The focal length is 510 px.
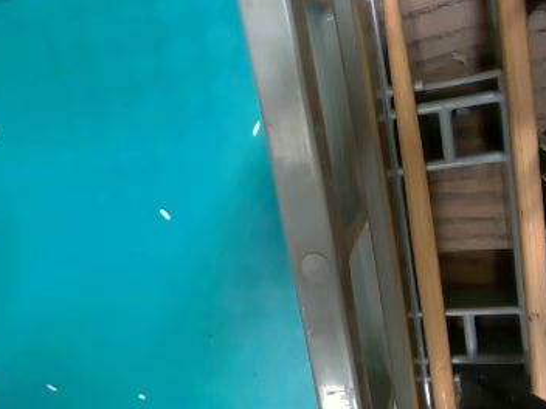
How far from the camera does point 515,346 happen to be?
0.180 meters

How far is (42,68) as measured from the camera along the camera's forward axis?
21.7 centimetres

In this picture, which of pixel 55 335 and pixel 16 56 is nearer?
pixel 16 56

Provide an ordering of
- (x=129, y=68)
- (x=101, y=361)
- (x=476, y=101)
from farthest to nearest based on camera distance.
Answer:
(x=101, y=361) > (x=129, y=68) > (x=476, y=101)

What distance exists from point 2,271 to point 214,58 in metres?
0.165

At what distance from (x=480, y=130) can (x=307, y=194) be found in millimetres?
107

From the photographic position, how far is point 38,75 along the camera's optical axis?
219mm

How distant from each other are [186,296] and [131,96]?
0.092 meters

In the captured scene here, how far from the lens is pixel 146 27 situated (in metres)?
0.199

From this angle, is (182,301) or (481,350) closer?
(481,350)

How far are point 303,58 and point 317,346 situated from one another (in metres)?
0.056

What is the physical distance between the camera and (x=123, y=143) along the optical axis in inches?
8.47

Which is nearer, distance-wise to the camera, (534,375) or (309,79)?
(309,79)

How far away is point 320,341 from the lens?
102 millimetres

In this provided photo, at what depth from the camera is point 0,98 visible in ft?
0.746

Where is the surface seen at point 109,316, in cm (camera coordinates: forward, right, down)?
(24.3, -8.1, 5.6)

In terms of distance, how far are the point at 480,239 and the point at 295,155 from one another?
11.8 cm

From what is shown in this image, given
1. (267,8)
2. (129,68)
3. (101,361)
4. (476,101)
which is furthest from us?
(101,361)

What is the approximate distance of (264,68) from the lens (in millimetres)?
91

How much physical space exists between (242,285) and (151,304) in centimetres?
4.9

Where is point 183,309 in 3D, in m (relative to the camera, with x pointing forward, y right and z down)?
(0.229, -0.041, 0.048)

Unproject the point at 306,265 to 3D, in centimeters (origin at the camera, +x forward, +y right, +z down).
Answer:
(9.9, 0.6, 1.2)

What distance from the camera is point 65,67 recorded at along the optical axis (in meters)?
0.213
